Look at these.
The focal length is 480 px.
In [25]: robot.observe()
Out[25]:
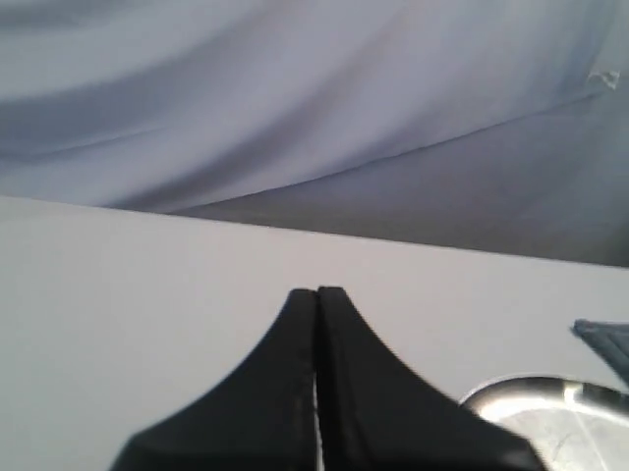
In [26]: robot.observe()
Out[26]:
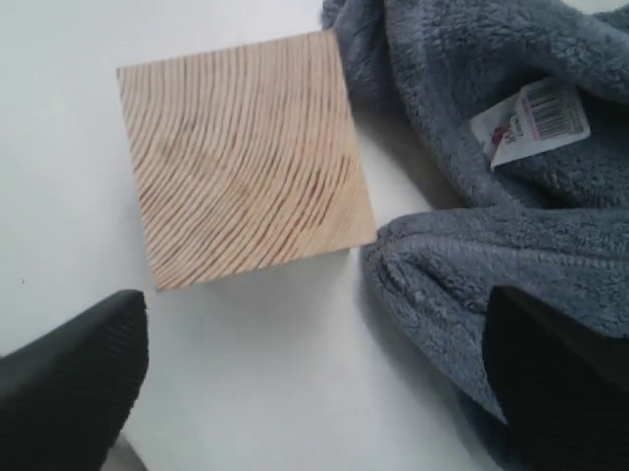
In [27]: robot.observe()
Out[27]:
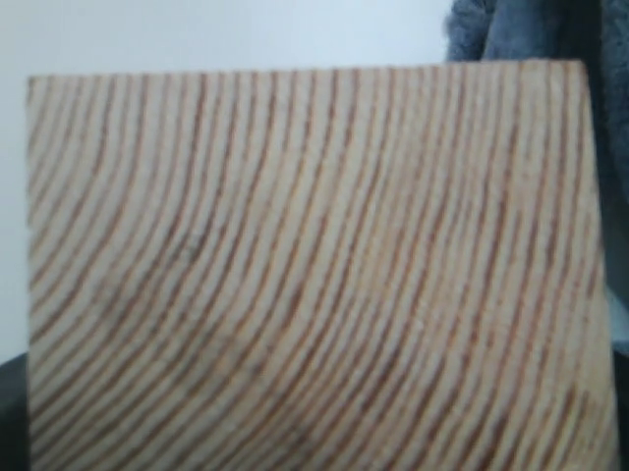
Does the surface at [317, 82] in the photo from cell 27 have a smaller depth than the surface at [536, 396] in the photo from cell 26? Yes.
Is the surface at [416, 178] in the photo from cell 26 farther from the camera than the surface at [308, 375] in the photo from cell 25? Yes.
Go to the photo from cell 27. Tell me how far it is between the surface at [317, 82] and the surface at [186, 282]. 0.034m.
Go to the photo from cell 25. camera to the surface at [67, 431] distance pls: 0.353m.
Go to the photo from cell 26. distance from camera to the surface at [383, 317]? 0.242m.
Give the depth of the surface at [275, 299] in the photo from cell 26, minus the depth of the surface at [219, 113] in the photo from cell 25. -0.811m.
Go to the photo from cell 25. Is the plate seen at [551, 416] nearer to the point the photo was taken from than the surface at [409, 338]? Yes.
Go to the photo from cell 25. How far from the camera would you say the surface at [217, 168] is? 1.109m.
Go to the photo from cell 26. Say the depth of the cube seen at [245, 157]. 0.170m.
